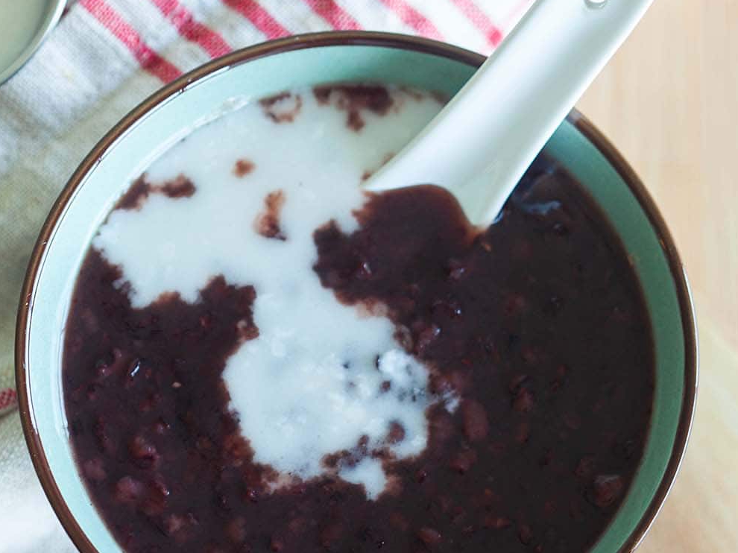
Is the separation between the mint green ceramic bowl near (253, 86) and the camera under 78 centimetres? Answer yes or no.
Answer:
yes
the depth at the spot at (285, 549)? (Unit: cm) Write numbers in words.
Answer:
thirty-seven centimetres
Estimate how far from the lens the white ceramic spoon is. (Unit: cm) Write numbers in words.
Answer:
thirty-eight centimetres
